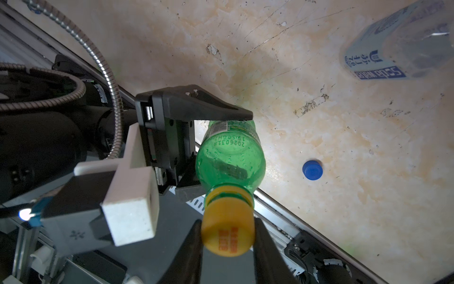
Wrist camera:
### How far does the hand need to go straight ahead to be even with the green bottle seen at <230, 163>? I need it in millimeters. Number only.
35

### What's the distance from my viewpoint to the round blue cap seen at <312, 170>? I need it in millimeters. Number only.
290

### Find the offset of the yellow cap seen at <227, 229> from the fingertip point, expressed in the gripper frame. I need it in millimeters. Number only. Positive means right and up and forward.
-1, +18, -12

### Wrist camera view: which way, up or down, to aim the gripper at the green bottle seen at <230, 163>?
up

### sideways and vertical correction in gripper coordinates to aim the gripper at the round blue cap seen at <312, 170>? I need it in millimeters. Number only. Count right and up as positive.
+152, -89

